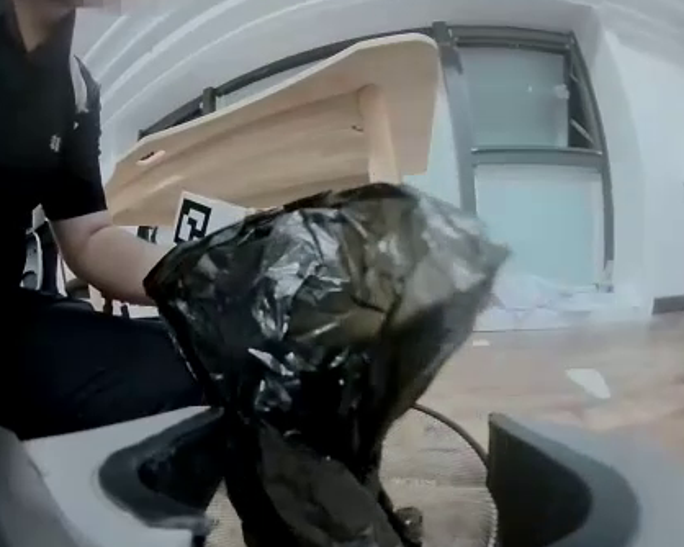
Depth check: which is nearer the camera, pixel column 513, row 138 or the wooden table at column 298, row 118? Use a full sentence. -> In the depth comparison of pixel column 513, row 138 and the wooden table at column 298, row 118, the closer one is the wooden table at column 298, row 118.
